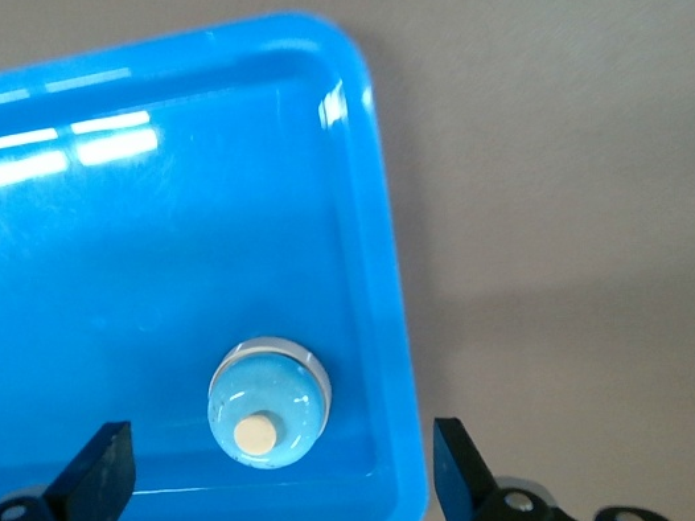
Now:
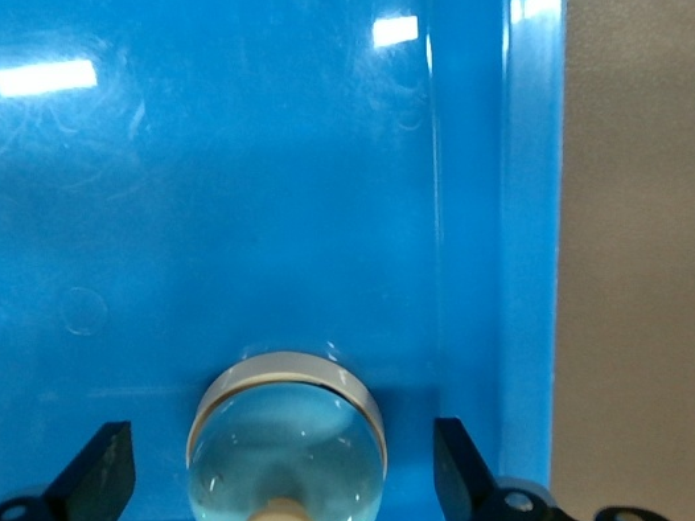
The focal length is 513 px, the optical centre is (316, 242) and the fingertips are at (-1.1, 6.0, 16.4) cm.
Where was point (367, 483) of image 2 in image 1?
[310, 412]
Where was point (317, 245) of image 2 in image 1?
[278, 269]
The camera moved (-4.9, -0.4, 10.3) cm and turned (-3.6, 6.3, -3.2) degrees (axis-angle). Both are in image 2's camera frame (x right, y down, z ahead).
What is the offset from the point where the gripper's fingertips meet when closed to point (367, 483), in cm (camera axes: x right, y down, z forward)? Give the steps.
Same point in image 1: (310, 412)
Lens distortion: small
Corrected for the turn = (310, 412) rotated by (3.6, -6.3, 3.2) degrees = (245, 376)
Parallax in x = 245 - 367 = -122 px
Pixels from centre = 245 - 316 = -71 px
Depth = (focal length * move right - pixels from centre * move ahead) / parallax = (513 * (-4.9) - (-71) * 10.3) / (-122) = (-2513.7 - (-731.3)) / (-122) = -1782.4 / (-122) = 14.6 cm
Right of the camera = (x - centre x) * depth / focal length = (367 - 316) * 14.6 / 513 = 1.5 cm
Down from the camera = (y - centre y) * depth / focal length = (483 - 242) * 14.6 / 513 = 6.9 cm
From the fingertips = (right, down, depth) - fingertips = (1.5, 6.9, 14.6) - (-1.1, 6.0, 16.4) = (2.6, 0.9, -1.8) cm
Between the fingers? maybe
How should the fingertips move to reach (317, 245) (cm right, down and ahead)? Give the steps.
Same point in image 1: (278, 269)
Lens distortion: small
Corrected for the turn = (278, 269) rotated by (3.6, -6.3, 3.2) degrees = (220, 233)
Parallax in x = 220 - 317 = -97 px
Pixels from centre = 220 - 316 = -96 px
Depth = (focal length * move right - pixels from centre * move ahead) / parallax = (513 * (-4.9) - (-96) * 10.3) / (-97) = (-2513.7 - (-988.8)) / (-97) = -1524.9 / (-97) = 15.7 cm
Right of the camera = (x - centre x) * depth / focal length = (317 - 316) * 15.7 / 513 = 0.0 cm
Down from the camera = (y - centre y) * depth / focal length = (245 - 242) * 15.7 / 513 = 0.1 cm
From the fingertips = (right, down, depth) - fingertips = (0.0, 0.1, 15.7) - (-1.1, 6.0, 16.4) = (1.1, -5.9, -0.7) cm
Between the fingers? no
